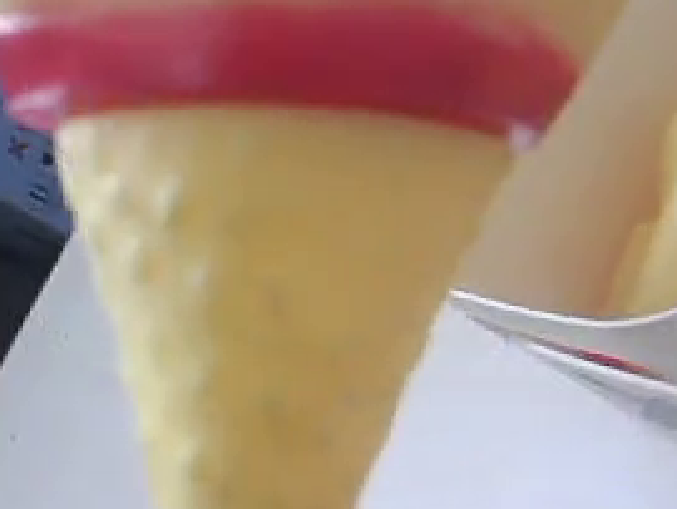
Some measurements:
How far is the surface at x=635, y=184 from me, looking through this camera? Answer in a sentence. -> The depth of the surface at x=635, y=184 is 46.3 centimetres.
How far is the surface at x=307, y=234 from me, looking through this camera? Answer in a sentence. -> The depth of the surface at x=307, y=234 is 9.1 centimetres.
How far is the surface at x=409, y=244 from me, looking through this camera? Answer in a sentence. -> The depth of the surface at x=409, y=244 is 9.6 centimetres.
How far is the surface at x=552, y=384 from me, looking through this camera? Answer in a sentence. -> The depth of the surface at x=552, y=384 is 51.5 centimetres.
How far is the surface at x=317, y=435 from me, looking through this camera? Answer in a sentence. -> The depth of the surface at x=317, y=435 is 9.5 centimetres.
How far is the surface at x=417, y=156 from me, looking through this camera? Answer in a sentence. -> The depth of the surface at x=417, y=156 is 9.3 centimetres.
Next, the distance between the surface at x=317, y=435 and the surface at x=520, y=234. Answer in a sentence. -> Measured point to point, the surface at x=317, y=435 and the surface at x=520, y=234 are 34.1 centimetres apart.
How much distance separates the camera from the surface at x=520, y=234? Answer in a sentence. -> The camera's distance to the surface at x=520, y=234 comes out to 42.9 centimetres.
